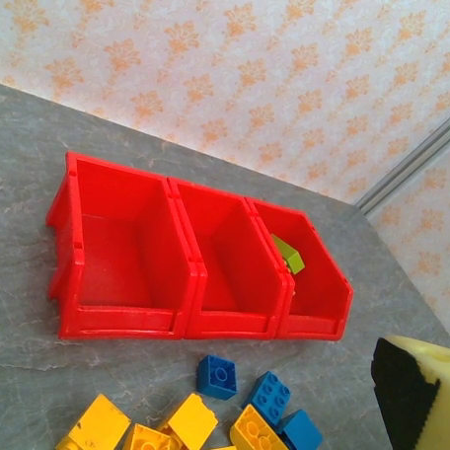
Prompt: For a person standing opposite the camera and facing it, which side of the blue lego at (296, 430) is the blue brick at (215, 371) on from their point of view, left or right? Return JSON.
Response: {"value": "right"}

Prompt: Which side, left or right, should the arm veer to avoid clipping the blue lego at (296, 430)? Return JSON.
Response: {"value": "left"}

